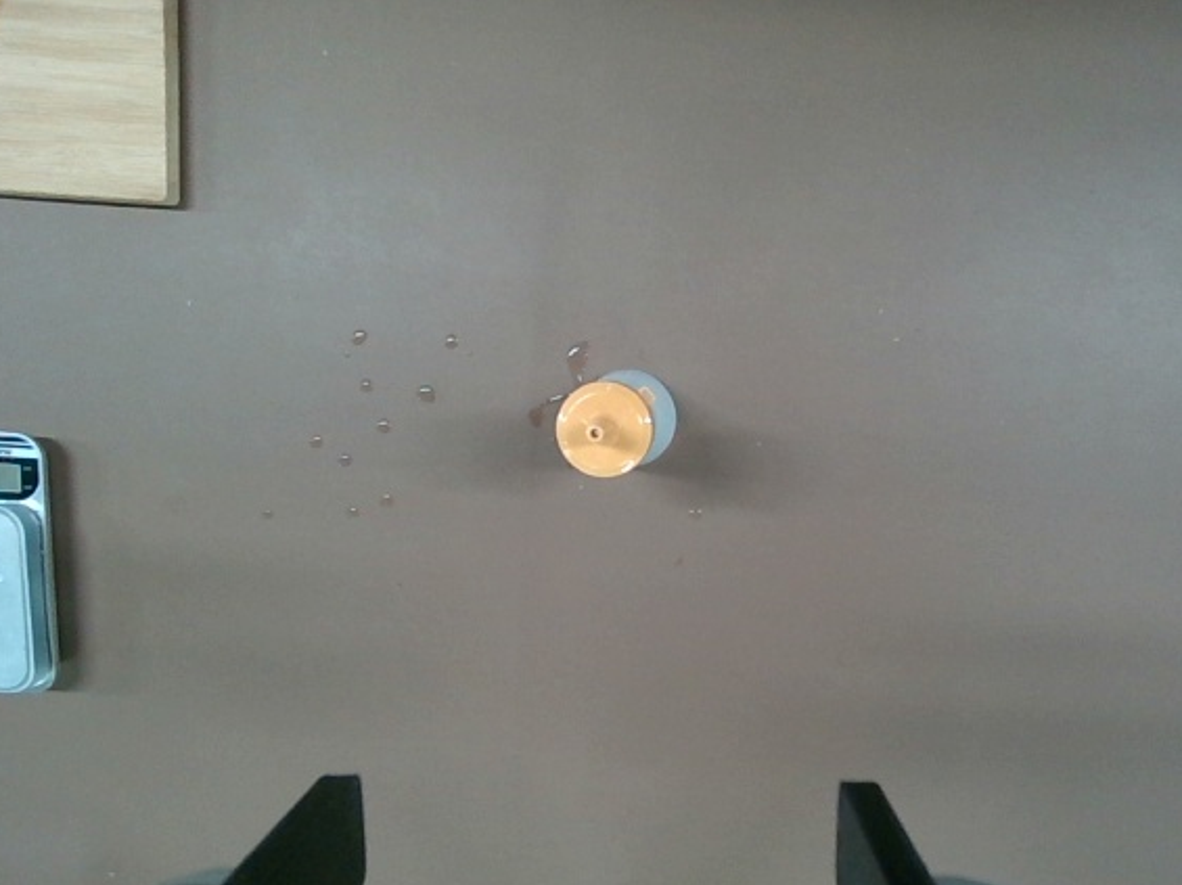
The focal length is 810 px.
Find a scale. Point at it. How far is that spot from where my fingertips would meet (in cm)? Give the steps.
Where the fingertips would meet: pixel (607, 798), depth ≈ 16.4 cm
Scale: pixel (19, 572), depth ≈ 60.1 cm
Ahead = object depth - fingertip depth = 60.1 - 16.4 = 43.7 cm
Right of the fingertips ≈ -46.9 cm
Down from the fingertips ≈ -0.9 cm
Straight-line distance = sqrt(ahead^2 + right^2 + down^2) = sqrt(43.7^2 + (-46.9)^2 + (-0.9)^2) = 64.1 cm
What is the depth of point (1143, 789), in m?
0.627
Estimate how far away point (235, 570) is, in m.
0.632
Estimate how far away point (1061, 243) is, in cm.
57.1
